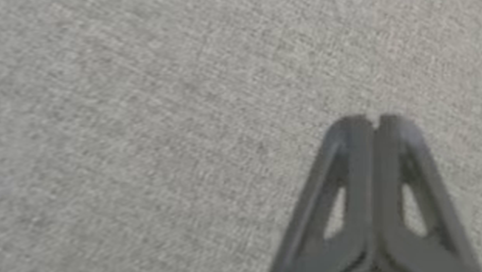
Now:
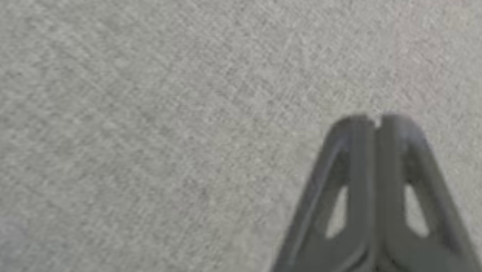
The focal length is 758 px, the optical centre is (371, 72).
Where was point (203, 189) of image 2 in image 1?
[260, 143]
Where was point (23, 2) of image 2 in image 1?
[52, 9]
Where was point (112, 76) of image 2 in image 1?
[149, 58]
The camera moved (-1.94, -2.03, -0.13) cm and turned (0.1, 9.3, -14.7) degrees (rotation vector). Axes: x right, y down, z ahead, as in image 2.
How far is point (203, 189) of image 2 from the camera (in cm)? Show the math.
Match in image 1: (260, 143)
Lens distortion: small
Without the rotation = (260, 143) rotated by (-0.1, -9.3, 14.7) degrees = (116, 99)
Disparity in y = 99 - 189 = -90 px
Pixels from centre = 99 - 72 = 27 px
Depth = (focal length · move down - pixels from centre · move ahead) / disparity = (758 · (-2.03) - 27 · (-0.13)) / (-90) = (-1538.74 - (-3.51)) / (-90) = -1535.23 / (-90) = 17.1 cm
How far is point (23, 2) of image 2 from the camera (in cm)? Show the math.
Match in image 1: (52, 9)
Lens distortion: small
Without the rotation = (52, 9) rotated by (-0.1, -9.3, 14.7) degrees = (-74, -97)
Disparity in y = -97 - 2 = -99 px
Pixels from centre = -97 - 72 = -169 px
Depth = (focal length · move down - pixels from centre · move ahead) / disparity = (758 · (-2.03) - (-169) · (-0.13)) / (-99) = (-1538.74 - 21.97) / (-99) = -1560.71 / (-99) = 15.8 cm
